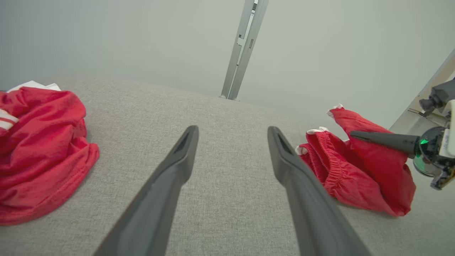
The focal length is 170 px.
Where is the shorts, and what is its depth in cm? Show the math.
Position in the image: (355, 170)
Endpoints: (340, 202), (381, 127)
Span in the image = √((381 - 340)² + (202 - 127)²) = 85 px
Physical span ≈ 13.0 cm
Depth = focal length · physical span / span in the image = 170 · 13.0 / 85 = 26.0 cm
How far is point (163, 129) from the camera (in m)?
0.29
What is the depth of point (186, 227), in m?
0.18
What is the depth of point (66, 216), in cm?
15.9
